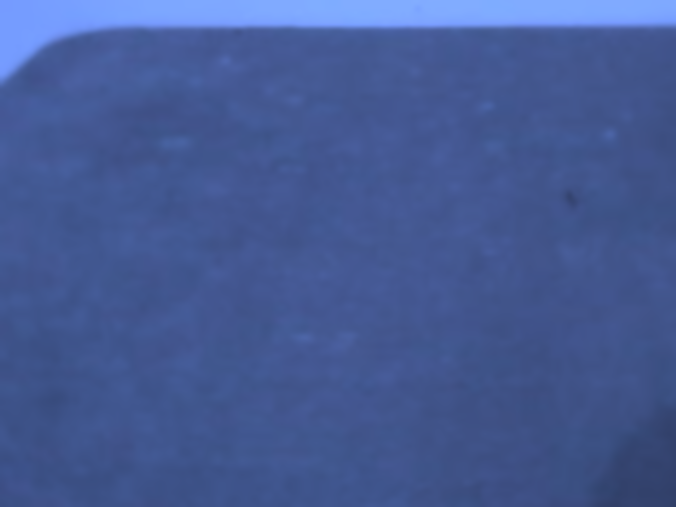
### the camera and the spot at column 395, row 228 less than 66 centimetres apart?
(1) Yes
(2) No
1

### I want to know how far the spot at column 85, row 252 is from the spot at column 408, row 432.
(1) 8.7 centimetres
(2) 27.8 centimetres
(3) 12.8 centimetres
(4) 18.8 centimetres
4

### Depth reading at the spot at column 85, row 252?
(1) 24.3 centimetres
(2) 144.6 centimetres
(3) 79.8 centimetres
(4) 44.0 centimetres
4

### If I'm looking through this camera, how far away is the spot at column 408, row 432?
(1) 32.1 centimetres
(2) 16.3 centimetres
1

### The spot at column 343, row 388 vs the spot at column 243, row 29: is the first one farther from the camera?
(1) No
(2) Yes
1

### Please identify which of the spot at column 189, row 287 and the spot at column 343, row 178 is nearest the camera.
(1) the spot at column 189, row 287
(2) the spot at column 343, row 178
1

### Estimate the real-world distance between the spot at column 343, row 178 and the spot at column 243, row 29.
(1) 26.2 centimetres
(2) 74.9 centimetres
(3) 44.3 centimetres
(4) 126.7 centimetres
1

